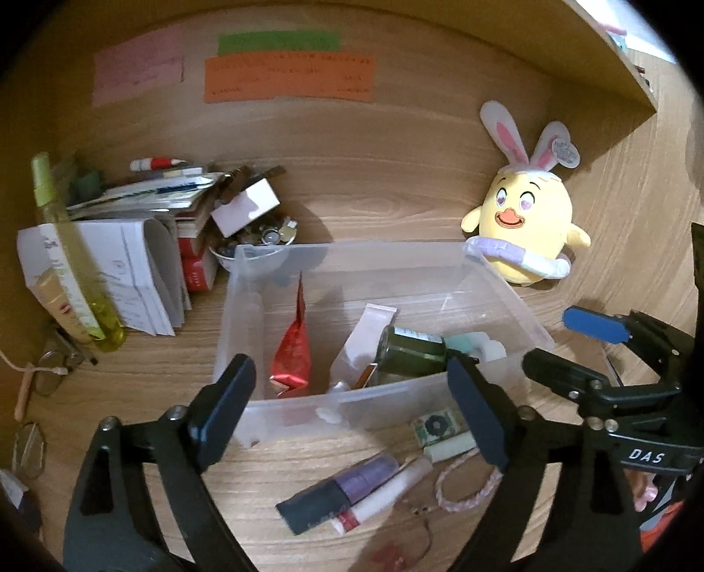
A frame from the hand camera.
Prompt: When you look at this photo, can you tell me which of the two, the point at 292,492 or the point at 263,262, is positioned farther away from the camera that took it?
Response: Of the point at 292,492 and the point at 263,262, the one with the larger depth is the point at 263,262.

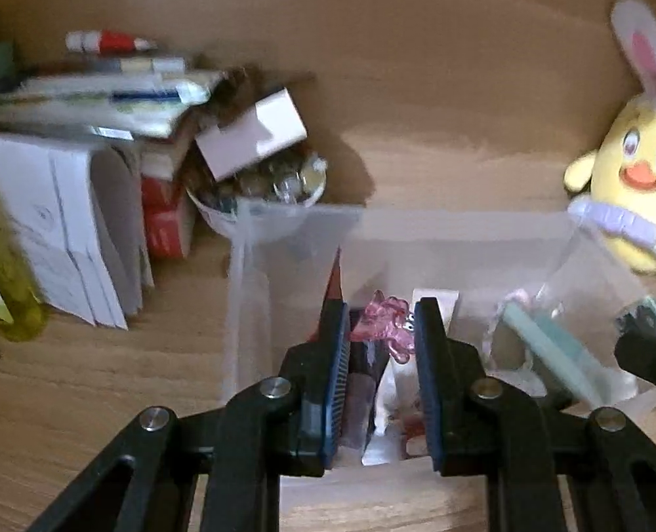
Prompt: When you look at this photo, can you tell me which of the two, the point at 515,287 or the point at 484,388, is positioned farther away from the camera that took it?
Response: Of the point at 515,287 and the point at 484,388, the one with the larger depth is the point at 515,287.

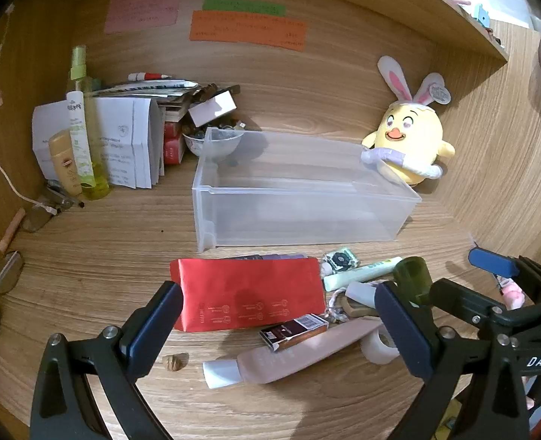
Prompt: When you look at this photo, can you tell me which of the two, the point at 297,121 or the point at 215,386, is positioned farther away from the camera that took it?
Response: Of the point at 297,121 and the point at 215,386, the one with the larger depth is the point at 297,121.

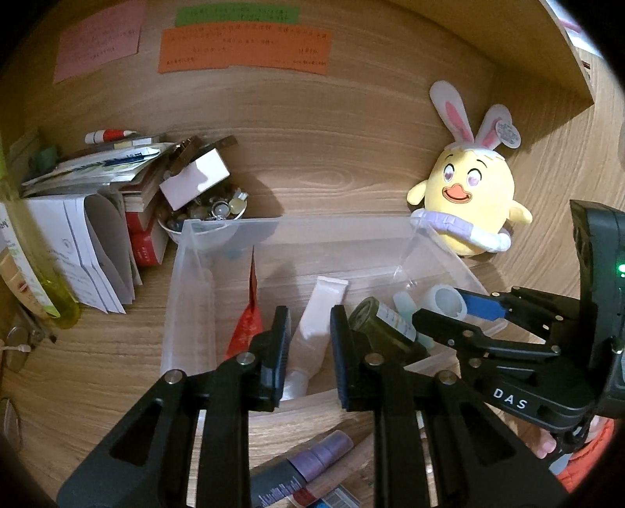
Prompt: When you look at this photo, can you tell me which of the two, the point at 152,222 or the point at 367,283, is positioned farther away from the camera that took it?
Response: Of the point at 152,222 and the point at 367,283, the one with the larger depth is the point at 367,283.

